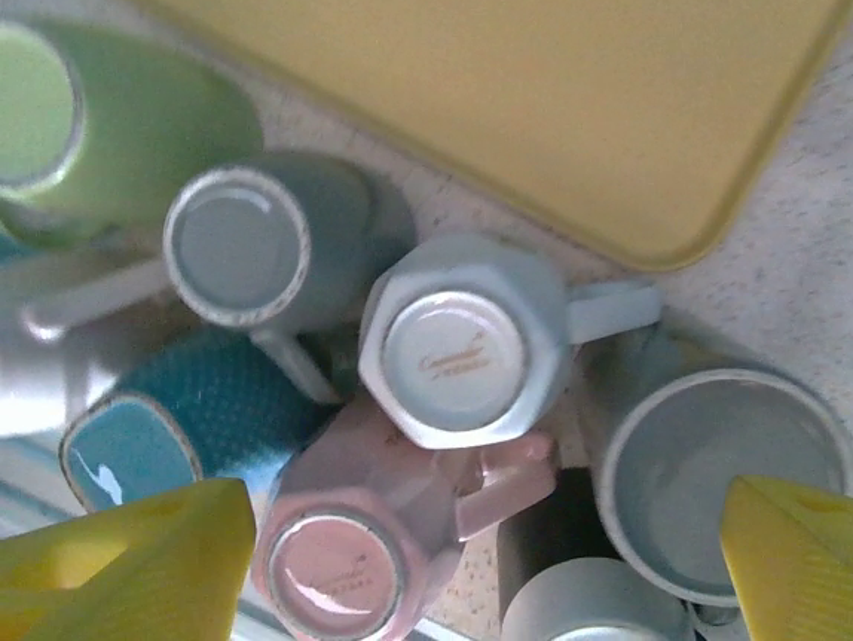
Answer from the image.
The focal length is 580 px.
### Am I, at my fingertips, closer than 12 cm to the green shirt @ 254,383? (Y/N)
Green shirt not found.

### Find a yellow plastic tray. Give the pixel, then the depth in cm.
491,61, 27.3 cm

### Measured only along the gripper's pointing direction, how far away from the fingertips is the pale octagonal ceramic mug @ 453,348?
Roughly 8.5 cm.

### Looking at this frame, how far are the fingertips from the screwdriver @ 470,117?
Can't see any screwdriver.

